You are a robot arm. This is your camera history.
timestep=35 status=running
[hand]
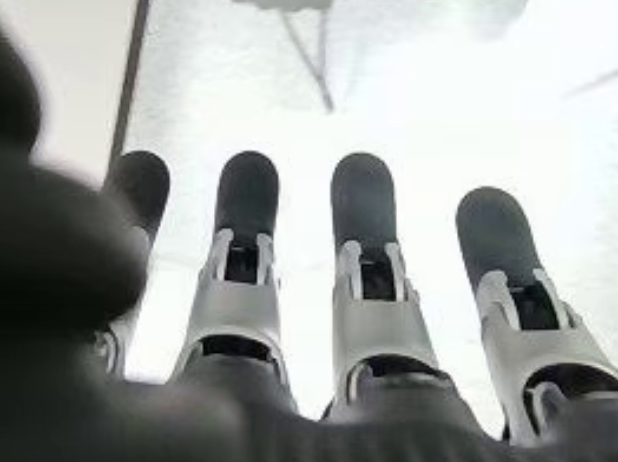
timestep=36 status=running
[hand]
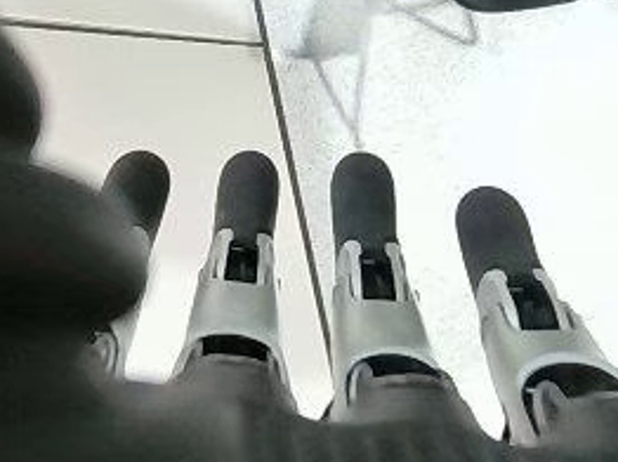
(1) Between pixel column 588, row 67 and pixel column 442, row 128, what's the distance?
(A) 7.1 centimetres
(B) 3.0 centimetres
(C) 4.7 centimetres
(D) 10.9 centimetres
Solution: (D) 10.9 centimetres
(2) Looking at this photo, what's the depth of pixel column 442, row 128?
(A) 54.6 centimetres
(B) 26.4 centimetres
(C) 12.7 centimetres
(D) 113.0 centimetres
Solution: (A) 54.6 centimetres
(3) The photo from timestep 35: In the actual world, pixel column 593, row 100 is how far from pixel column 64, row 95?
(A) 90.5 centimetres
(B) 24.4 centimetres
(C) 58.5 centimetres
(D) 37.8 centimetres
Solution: (D) 37.8 centimetres
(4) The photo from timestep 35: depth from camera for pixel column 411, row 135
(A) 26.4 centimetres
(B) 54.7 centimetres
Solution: (B) 54.7 centimetres
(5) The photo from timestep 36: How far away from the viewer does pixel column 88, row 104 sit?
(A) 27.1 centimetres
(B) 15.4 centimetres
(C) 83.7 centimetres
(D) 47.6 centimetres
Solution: (A) 27.1 centimetres
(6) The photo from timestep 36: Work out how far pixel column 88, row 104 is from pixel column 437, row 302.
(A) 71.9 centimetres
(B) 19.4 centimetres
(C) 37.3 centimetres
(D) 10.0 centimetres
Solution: (C) 37.3 centimetres
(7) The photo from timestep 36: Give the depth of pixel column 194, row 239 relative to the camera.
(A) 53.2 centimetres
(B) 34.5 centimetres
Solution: (B) 34.5 centimetres
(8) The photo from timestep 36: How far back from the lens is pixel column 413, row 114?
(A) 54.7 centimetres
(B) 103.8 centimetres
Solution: (A) 54.7 centimetres
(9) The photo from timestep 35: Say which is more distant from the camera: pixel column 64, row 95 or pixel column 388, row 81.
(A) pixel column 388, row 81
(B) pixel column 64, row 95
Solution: (A) pixel column 388, row 81
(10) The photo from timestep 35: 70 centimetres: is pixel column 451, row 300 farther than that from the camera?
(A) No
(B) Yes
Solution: (A) No
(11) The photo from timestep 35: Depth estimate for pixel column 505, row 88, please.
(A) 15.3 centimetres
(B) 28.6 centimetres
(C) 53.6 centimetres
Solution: (C) 53.6 centimetres
